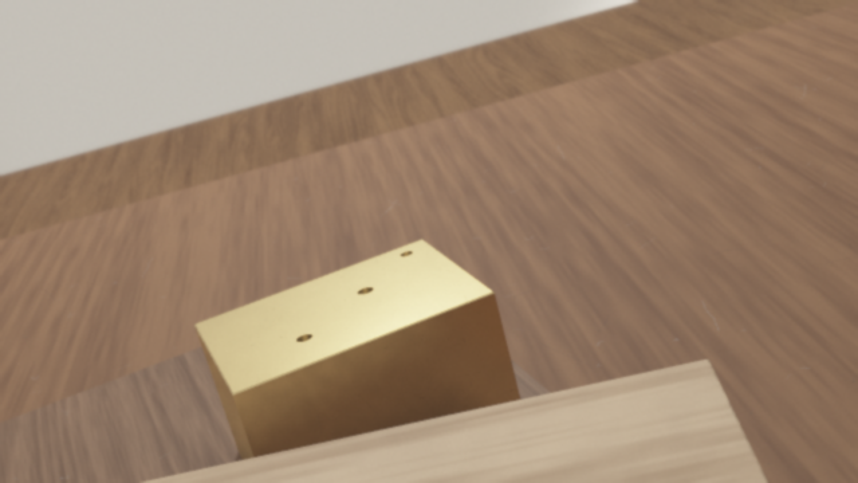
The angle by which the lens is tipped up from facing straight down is 70 degrees.
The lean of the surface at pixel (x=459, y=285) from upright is 90 degrees.
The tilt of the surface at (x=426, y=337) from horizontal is 90 degrees.
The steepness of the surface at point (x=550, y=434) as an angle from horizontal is 0 degrees.
